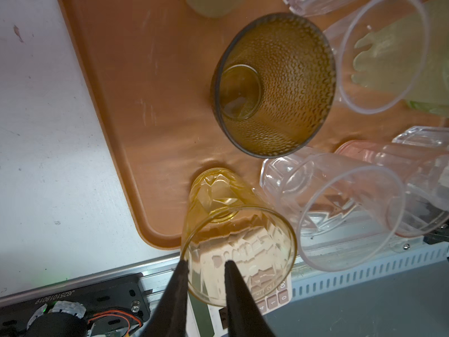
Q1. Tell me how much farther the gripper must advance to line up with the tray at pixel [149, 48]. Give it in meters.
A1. 0.13 m

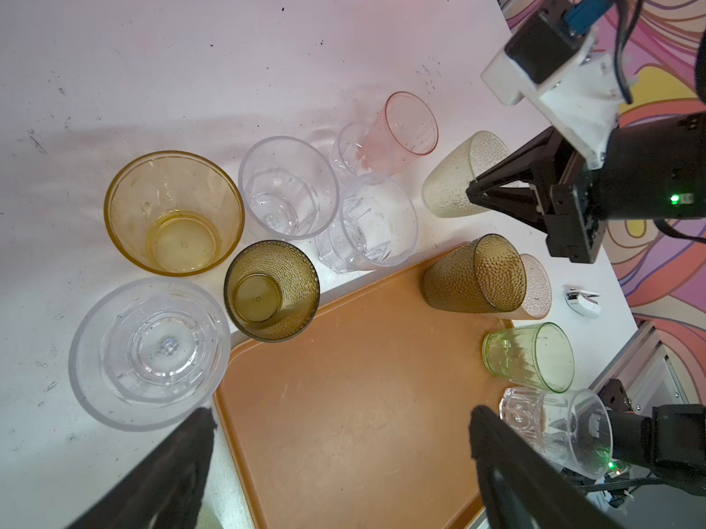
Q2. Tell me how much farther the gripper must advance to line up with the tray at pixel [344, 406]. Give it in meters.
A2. 0.15 m

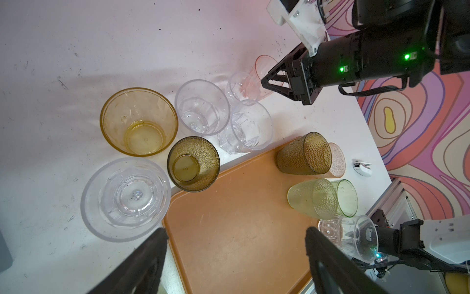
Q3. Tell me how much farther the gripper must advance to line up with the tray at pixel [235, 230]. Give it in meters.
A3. 0.15 m

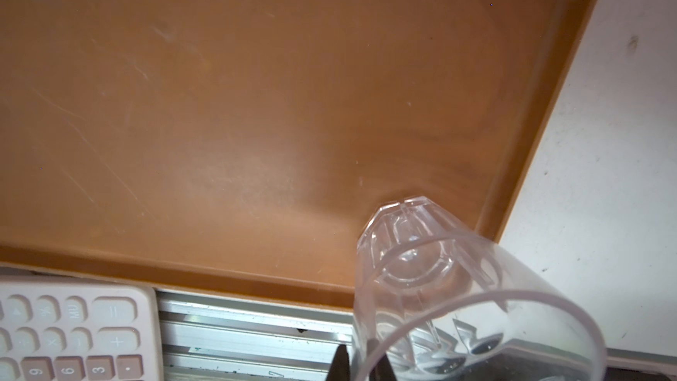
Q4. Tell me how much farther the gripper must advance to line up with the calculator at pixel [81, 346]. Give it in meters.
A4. 0.05 m

